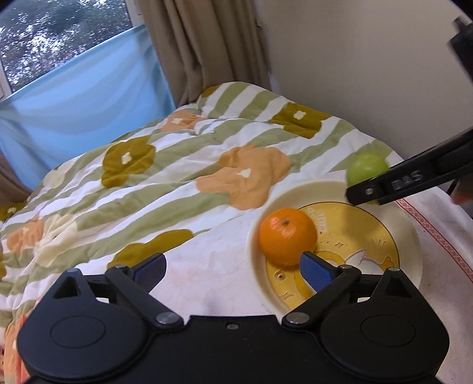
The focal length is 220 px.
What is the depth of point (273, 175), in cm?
60.9
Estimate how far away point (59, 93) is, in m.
0.84
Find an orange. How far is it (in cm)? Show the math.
Pixel: (287, 237)
Opposite edges: (266, 256), (308, 216)
Size in the image = sqrt((308 - 266)^2 + (256 - 216)^2) = 58 px
Physical size: about 5.9 cm
Distance = focal length * physical size / size in the image = 220 * 5.9 / 58 = 22.4 cm
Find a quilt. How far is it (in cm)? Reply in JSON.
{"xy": [177, 165], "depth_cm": 68.6}
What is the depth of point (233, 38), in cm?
98.9
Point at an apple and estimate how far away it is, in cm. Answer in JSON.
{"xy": [367, 170], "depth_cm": 17.4}
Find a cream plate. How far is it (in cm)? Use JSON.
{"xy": [409, 236], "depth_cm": 19.1}
